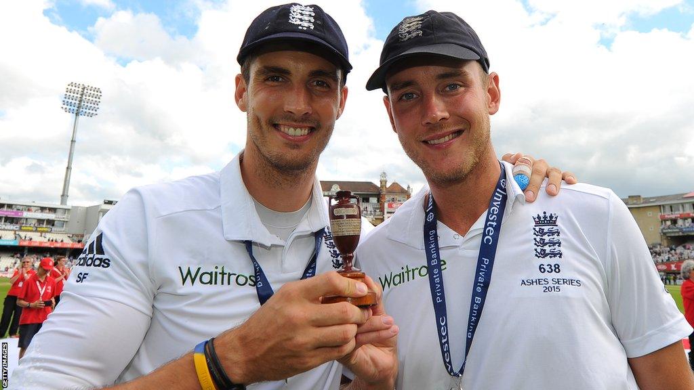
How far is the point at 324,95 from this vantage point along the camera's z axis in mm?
2795

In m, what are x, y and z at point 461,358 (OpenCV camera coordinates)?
(0.66, 0.94, 2.40)

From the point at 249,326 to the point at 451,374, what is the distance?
48.6 inches

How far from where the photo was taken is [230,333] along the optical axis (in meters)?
1.88

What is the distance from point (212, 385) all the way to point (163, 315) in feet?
2.36

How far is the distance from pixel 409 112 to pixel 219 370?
1.99 metres

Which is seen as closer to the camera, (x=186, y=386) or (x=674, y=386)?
(x=186, y=386)

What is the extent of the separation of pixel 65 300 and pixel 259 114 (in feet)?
4.93

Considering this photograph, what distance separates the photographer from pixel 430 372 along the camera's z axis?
8.09 ft

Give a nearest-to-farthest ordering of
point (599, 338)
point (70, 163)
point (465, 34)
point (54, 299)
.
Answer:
point (599, 338) < point (465, 34) < point (54, 299) < point (70, 163)

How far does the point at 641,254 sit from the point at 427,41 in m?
1.80

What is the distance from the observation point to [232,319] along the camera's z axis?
2.36 metres

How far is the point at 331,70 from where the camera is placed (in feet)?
9.14

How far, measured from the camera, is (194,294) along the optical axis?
2.37 m

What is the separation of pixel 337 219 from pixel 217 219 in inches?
33.0

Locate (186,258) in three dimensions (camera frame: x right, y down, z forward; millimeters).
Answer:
(-930, 368, 2420)

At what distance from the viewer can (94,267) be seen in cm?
225

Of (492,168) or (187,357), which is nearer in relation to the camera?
(187,357)

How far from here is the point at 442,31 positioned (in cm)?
279

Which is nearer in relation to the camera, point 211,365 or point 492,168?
point 211,365

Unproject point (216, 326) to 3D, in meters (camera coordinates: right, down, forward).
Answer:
(-0.73, 0.73, 2.33)

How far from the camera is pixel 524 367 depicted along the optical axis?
7.25ft

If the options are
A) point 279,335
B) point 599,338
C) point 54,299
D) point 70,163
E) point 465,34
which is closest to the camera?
point 279,335
